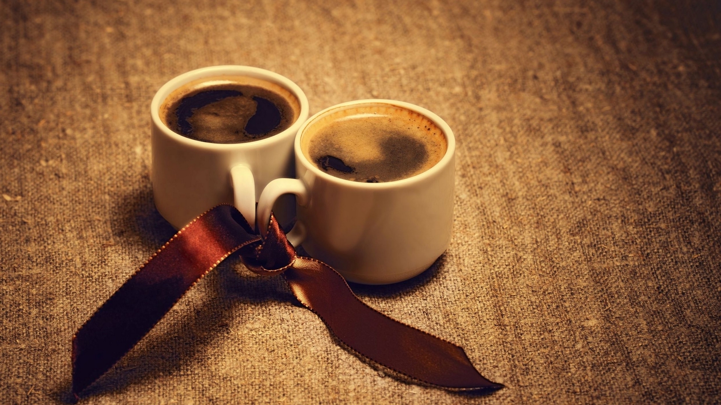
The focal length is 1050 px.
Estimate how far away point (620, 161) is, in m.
0.521
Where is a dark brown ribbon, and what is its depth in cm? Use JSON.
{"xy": [262, 259], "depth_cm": 43.7}
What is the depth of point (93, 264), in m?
0.459
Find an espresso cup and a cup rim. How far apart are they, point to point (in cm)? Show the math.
Espresso cup: pixel (369, 209), depth ~ 41.5 cm
Cup rim: pixel (385, 183), depth ~ 40.9 cm
Offset across the image ~ 1.2 cm
Depth offset = 41.5 - 40.9 = 0.6 cm
Straight-line distance = sqrt(offset across the image**2 + depth offset**2) = sqrt(1.2**2 + 0.6**2) = 1.3 cm
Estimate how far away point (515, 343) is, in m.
0.427
